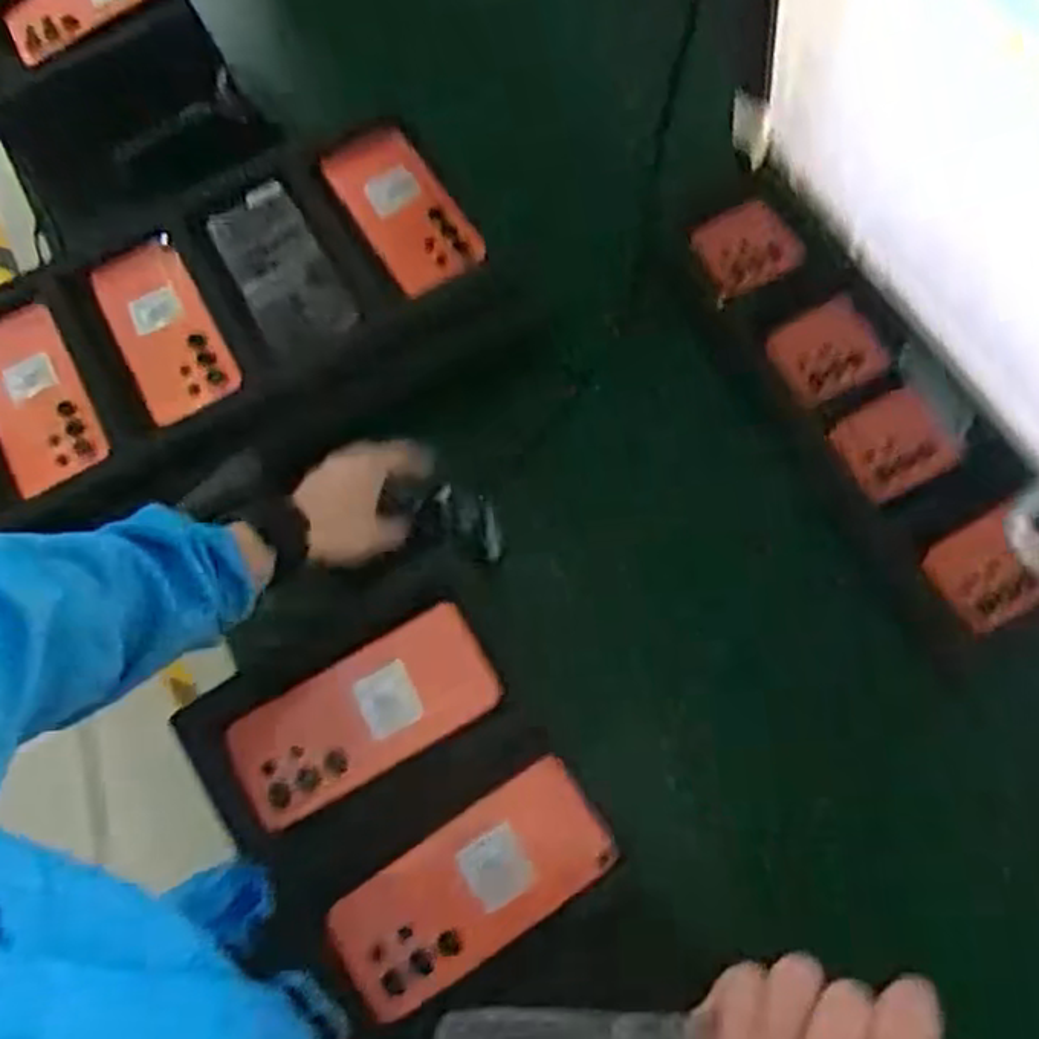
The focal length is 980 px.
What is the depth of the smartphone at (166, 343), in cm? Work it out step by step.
Edge pixels: (126, 253), (205, 409)
True size parallel to the image plane ≈ 14.4 cm
Size in the image = √((205 - 126)² + (409 - 253)²) = 175 px
Depth = focal length × true size / size in the image = 980 × 14.4 / 175 = 80.6 cm
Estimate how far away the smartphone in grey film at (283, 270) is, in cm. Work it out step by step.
Edge pixels: (240, 199), (324, 346)
True size parallel to the image plane ≈ 14.5 cm
Size in the image = √((324 - 240)² + (346 - 199)²) = 169 px
Depth = focal length × true size / size in the image = 980 × 14.5 / 169 = 84.1 cm
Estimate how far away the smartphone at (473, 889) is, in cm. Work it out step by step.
Edge pixels: (348, 976), (589, 803)
True size parallel to the image plane ≈ 18.0 cm
Size in the image = √((589 - 348)² + (976 - 803)²) = 297 px
Depth = focal length × true size / size in the image = 980 × 18.0 / 297 = 59.4 cm
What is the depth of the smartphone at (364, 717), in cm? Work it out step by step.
Edge pixels: (240, 785), (481, 646)
True size parallel to the image plane ≈ 18.0 cm
Size in the image = √((481 - 240)² + (785 - 646)²) = 278 px
Depth = focal length × true size / size in the image = 980 × 18.0 / 278 = 63.5 cm
